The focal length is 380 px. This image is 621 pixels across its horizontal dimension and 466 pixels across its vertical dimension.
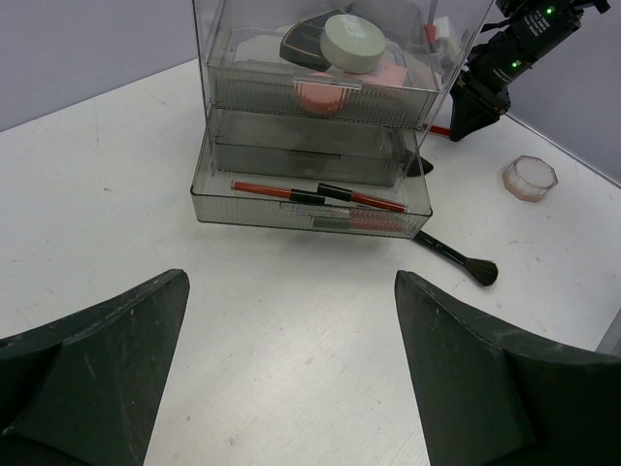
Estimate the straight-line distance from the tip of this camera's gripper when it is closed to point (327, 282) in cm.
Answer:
29.4

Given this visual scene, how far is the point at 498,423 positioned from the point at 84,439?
0.282 ft

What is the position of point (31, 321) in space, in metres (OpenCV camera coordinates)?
(-0.271, 0.085, 0.376)

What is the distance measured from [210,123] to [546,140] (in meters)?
0.55

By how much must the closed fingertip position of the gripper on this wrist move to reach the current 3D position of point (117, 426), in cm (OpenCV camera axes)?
(-4.2, 3.2, -5.3)

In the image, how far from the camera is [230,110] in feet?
1.36

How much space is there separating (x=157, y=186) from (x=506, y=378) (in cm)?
48.0

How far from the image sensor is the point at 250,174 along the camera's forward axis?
1.666 feet

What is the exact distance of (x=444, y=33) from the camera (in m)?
0.38

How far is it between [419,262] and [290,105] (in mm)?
241

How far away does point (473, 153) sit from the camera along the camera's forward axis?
587 millimetres

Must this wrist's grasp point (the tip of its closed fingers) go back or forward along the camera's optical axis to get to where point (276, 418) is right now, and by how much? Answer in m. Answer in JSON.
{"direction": "forward", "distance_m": 0.206}

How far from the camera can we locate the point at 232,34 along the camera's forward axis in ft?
1.56

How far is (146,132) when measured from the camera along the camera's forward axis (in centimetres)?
53.1

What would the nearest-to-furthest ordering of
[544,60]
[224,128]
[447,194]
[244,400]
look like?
1. [244,400]
2. [224,128]
3. [447,194]
4. [544,60]

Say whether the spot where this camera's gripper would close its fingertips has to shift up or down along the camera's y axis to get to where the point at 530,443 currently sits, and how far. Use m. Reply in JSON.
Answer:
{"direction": "down", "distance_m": 0.018}

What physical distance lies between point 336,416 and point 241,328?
0.418 ft

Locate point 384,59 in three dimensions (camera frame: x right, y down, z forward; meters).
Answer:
(0.100, -0.217, 0.466)

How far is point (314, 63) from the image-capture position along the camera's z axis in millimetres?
455

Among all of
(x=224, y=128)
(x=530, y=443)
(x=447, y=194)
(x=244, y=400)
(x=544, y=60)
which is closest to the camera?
(x=530, y=443)

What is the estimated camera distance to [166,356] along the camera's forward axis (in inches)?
5.11

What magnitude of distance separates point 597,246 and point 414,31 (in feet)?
1.24

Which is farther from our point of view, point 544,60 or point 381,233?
point 544,60

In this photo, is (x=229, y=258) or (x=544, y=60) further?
(x=544, y=60)

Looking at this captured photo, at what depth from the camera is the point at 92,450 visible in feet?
0.28

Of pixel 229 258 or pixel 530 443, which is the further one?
pixel 229 258

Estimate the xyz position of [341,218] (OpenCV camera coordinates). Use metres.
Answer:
(0.038, -0.018, 0.387)
